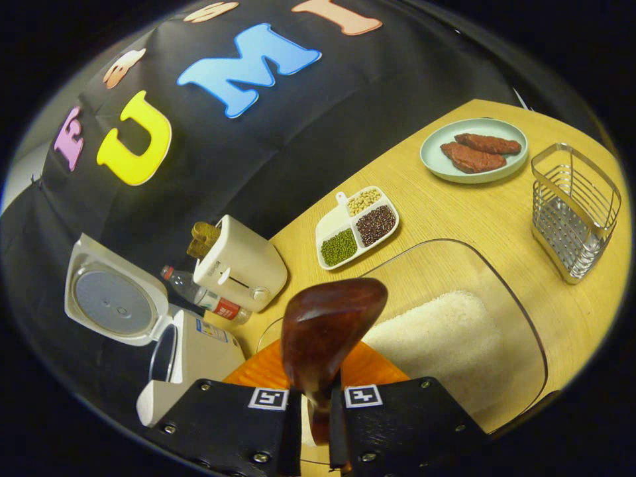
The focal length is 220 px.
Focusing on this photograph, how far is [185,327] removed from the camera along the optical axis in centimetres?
24.9

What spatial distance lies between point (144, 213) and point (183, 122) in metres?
0.36

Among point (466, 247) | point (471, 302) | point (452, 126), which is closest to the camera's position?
point (471, 302)

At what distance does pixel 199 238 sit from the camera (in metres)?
0.37

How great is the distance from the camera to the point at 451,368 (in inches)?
5.05

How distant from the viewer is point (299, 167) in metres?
0.56

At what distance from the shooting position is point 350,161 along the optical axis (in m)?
0.57

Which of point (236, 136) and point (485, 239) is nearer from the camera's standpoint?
point (485, 239)

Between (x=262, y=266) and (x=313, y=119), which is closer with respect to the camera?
(x=262, y=266)

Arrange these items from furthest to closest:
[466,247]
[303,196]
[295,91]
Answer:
[303,196] → [295,91] → [466,247]

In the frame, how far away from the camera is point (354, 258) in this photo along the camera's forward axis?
0.34 m

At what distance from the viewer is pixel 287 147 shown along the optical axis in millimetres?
529

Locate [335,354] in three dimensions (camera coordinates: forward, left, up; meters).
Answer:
(0.067, -0.007, -0.047)

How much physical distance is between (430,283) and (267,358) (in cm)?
20.2

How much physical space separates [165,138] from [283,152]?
35.3cm

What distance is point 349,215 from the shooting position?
39.6 centimetres

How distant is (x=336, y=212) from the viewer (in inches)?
17.09

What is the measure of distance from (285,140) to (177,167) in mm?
325

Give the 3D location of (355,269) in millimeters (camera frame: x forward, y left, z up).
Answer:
(324, -58, -55)

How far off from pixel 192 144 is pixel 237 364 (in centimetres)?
60.2

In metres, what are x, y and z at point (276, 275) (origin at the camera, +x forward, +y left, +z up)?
(0.383, 0.075, -0.078)

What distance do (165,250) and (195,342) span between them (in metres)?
0.55

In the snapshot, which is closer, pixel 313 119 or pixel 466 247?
pixel 466 247
